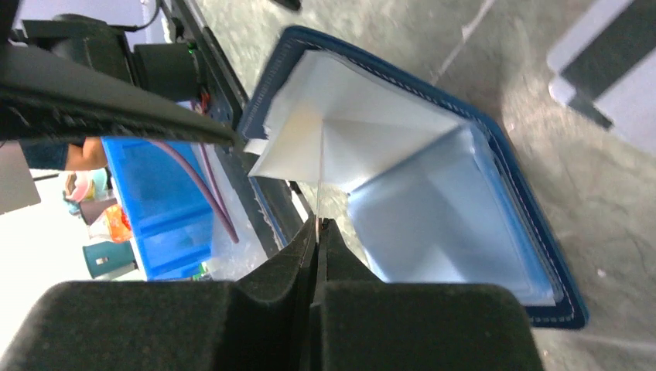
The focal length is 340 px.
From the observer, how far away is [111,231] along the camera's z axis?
2.211 feet

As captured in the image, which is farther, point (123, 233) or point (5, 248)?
point (5, 248)

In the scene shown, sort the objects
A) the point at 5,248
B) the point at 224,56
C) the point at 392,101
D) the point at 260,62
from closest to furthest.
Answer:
the point at 392,101, the point at 260,62, the point at 224,56, the point at 5,248

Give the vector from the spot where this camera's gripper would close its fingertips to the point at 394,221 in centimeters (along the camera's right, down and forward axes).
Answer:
(3.5, -0.1, 1.3)

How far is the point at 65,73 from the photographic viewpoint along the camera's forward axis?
99 millimetres

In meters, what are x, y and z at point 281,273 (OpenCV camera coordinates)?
(-0.013, 0.022, 0.084)

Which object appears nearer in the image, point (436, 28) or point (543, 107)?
point (543, 107)

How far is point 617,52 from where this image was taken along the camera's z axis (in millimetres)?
85

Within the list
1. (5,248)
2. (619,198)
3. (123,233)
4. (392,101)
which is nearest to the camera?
(619,198)

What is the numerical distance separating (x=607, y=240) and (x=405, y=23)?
0.11 metres

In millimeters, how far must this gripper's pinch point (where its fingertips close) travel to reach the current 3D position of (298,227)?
142

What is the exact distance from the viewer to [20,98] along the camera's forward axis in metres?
0.08

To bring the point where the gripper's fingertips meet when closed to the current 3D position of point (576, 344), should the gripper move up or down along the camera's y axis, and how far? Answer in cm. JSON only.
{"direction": "down", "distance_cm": 4.0}

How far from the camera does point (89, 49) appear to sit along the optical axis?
29.3cm

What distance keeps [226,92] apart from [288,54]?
240 mm

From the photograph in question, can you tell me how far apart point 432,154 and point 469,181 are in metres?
0.02

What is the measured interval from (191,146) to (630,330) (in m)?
0.53

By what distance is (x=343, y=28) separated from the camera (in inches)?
7.09

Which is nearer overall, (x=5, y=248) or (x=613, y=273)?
(x=613, y=273)

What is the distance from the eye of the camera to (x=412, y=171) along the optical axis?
149 millimetres

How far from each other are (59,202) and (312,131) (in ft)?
10.21

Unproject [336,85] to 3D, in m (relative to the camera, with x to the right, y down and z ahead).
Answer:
(0.001, -0.037, 0.126)

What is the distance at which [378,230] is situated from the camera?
0.560 feet

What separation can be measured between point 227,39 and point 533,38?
28.3 cm

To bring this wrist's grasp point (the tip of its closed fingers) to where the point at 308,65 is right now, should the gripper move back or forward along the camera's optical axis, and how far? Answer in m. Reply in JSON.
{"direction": "back", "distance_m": 0.030}

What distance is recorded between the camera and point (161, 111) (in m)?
0.11

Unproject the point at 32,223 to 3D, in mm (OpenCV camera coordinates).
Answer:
(-2182, 288, 2398)
